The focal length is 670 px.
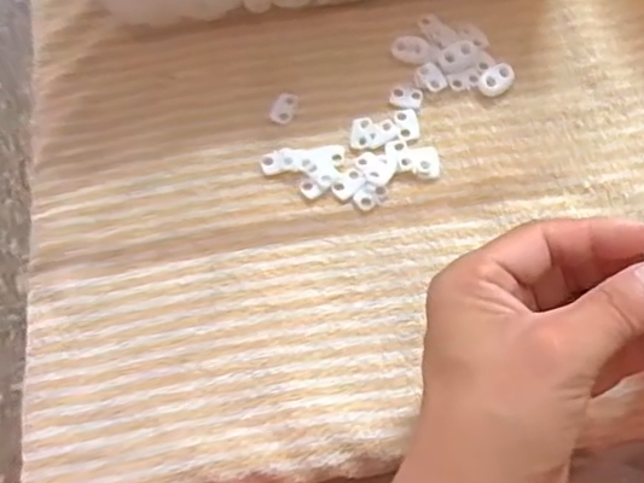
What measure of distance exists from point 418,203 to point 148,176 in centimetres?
14.6

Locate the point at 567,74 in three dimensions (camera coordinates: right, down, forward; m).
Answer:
(0.138, -0.094, 0.362)

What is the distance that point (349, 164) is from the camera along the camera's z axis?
35.9 cm

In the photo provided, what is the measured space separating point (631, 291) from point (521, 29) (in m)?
0.197

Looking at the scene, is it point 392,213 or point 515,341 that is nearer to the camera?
point 515,341

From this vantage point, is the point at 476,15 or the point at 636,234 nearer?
the point at 636,234

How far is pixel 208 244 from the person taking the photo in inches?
13.99

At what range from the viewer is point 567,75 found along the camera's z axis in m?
0.362

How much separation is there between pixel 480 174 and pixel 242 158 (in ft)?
0.422

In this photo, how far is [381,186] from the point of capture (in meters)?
0.353

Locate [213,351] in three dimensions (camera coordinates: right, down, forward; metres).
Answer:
(-0.052, 0.053, 0.337)

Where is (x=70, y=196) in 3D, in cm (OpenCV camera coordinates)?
(-13.3, -2.5, 37.0)

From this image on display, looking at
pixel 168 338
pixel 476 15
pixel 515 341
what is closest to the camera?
pixel 515 341

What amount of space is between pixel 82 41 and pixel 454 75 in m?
0.217

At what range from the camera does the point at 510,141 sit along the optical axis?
0.355 m

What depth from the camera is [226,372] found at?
1.093ft

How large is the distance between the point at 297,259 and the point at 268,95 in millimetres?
98

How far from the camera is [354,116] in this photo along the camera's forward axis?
0.369m

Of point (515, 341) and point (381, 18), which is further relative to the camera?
point (381, 18)

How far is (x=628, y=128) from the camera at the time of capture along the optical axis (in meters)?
0.349

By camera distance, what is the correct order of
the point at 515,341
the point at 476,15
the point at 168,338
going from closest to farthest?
1. the point at 515,341
2. the point at 168,338
3. the point at 476,15

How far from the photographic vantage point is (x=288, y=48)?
0.389 m

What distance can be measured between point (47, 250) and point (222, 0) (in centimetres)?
16.0
